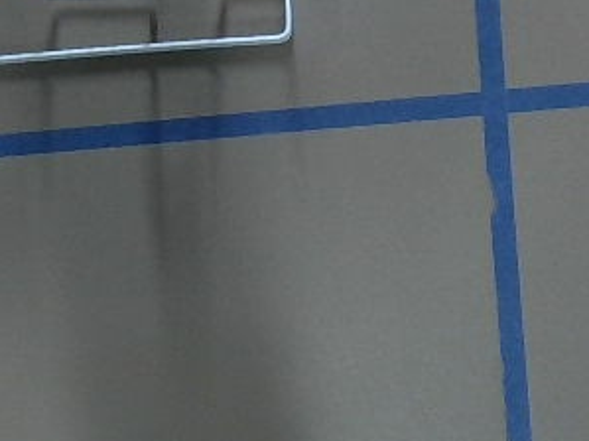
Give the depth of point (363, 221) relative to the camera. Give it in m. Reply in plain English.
The distance from the camera to point (363, 221) is 0.379 meters.
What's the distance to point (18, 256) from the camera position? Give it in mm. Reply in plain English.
Seen from the camera, point (18, 256) lies at a depth of 387 millimeters.
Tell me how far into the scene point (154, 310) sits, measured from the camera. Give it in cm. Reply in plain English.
Point (154, 310) lies at roughly 38.6 centimeters from the camera.
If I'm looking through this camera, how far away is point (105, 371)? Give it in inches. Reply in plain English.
The estimated depth of point (105, 371) from the camera is 15.3 inches.
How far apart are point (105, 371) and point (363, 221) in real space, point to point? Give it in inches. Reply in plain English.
Going straight from point (105, 371) to point (363, 221) covers 5.0 inches.
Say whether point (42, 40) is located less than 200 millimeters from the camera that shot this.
nope
